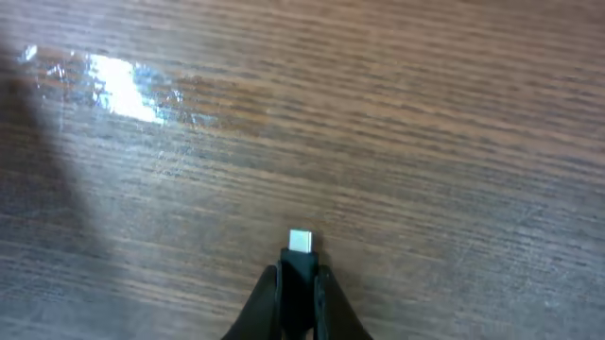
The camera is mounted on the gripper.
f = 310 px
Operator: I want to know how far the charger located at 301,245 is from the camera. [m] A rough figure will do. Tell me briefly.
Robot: Roughly 0.10 m from the viewpoint.
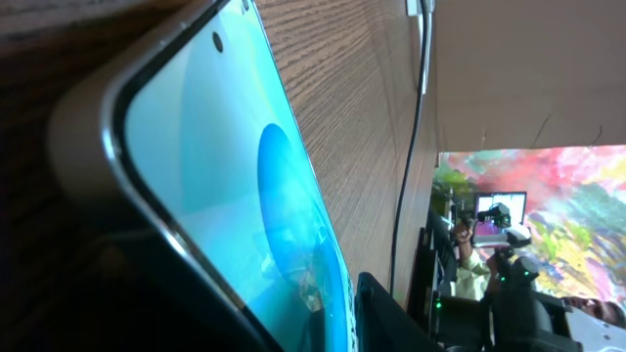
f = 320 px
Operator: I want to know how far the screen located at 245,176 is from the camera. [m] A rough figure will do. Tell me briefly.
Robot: Roughly 0.07 m from the viewpoint.
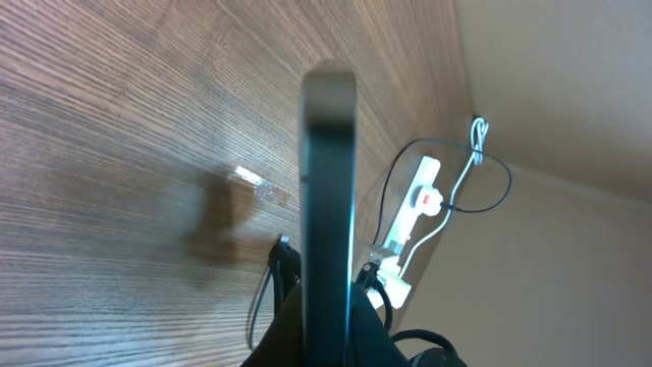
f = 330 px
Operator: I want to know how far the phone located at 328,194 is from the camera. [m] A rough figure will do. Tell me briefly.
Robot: Roughly 0.05 m from the viewpoint.
